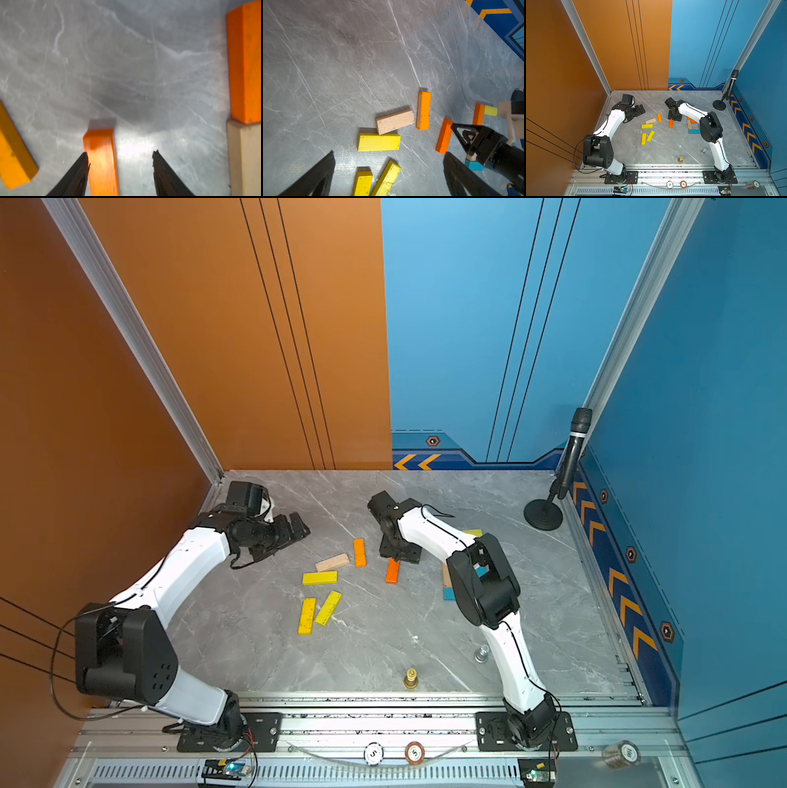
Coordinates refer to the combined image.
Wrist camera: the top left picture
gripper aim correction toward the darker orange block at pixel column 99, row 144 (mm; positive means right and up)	-22, +1
